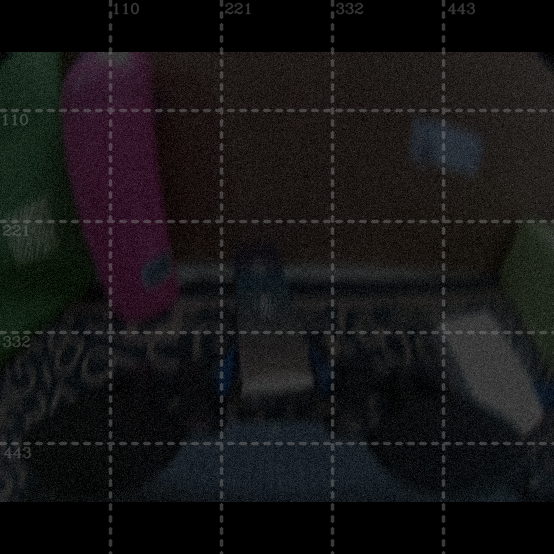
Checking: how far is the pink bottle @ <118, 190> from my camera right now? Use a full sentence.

The range from the camera to the pink bottle @ <118, 190> is 12.5 cm.

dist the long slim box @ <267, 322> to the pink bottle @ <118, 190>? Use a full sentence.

The segment joining the long slim box @ <267, 322> and the pink bottle @ <118, 190> has a length of 12.2 cm.

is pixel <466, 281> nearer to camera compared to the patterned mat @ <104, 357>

No

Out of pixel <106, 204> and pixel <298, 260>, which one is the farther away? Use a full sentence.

Of pixel <106, 204> and pixel <298, 260>, the one sitting further away is pixel <298, 260>.

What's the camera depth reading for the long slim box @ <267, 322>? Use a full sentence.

The long slim box @ <267, 322> is at a depth of 15.7 cm.

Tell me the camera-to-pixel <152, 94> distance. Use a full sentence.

The z-distance from the camera to pixel <152, 94> is 11.2 cm.

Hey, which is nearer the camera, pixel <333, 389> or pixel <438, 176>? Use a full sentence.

When pixel <333, 389> and pixel <438, 176> are compared by distance to the camera, the closer is pixel <333, 389>.

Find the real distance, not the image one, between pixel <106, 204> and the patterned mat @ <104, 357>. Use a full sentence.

Between pixel <106, 204> and the patterned mat @ <104, 357>, the distance is 10.5 cm.

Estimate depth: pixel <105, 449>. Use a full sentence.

The camera is separated from pixel <105, 449> by 4.2 cm.

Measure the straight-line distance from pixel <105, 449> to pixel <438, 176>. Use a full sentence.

From pixel <105, 449> to pixel <438, 176> it is 26.8 cm.

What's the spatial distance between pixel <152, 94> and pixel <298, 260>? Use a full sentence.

In the real scene, pixel <152, 94> and pixel <298, 260> are separated by 18.6 cm, point to point.

